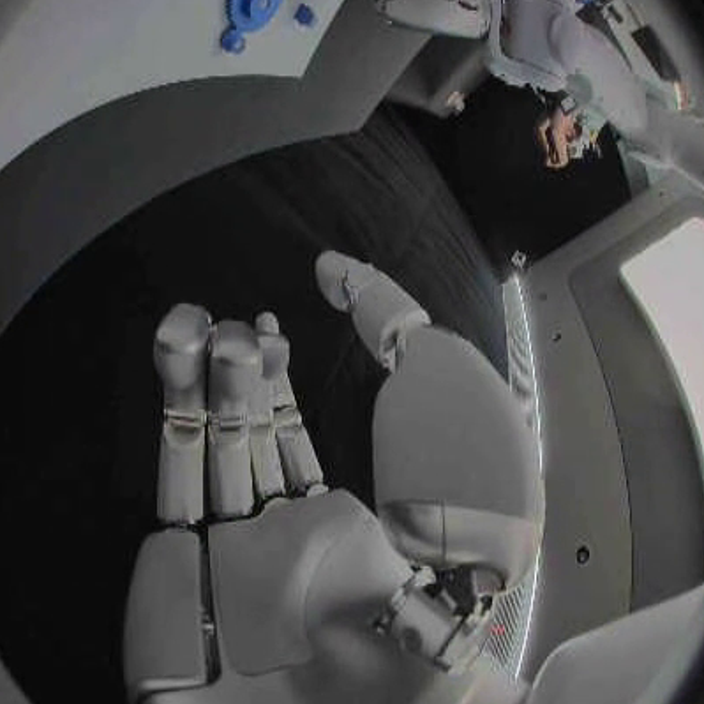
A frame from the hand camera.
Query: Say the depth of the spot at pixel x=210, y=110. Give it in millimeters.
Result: Maybe 195 mm.
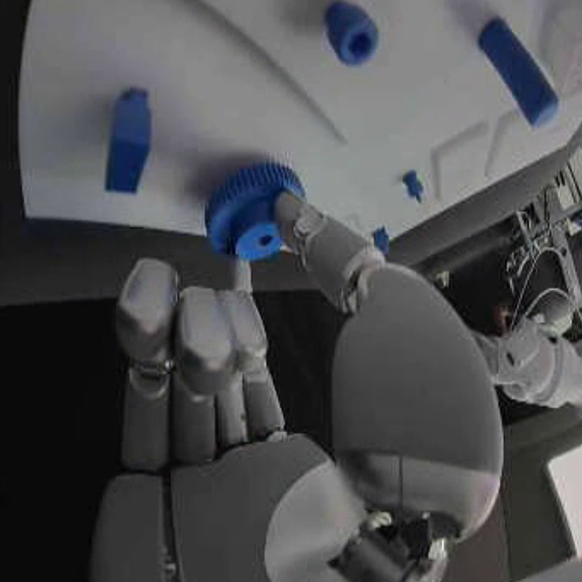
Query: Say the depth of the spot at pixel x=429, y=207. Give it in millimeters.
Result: Maybe 255 mm.
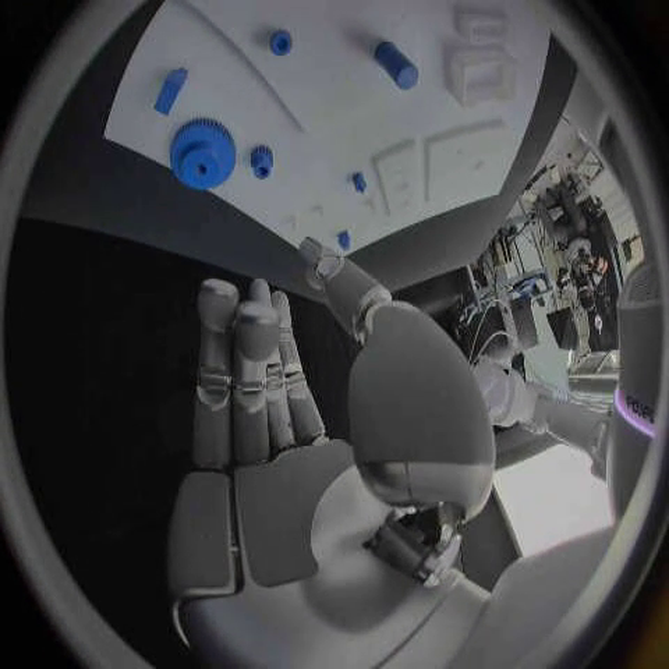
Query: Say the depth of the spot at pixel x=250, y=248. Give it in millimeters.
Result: Maybe 286 mm.
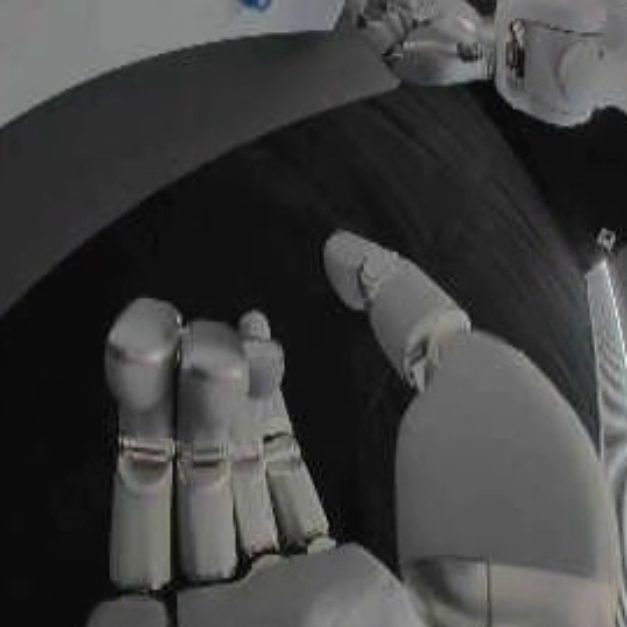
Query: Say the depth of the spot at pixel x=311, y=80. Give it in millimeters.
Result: Maybe 414 mm.
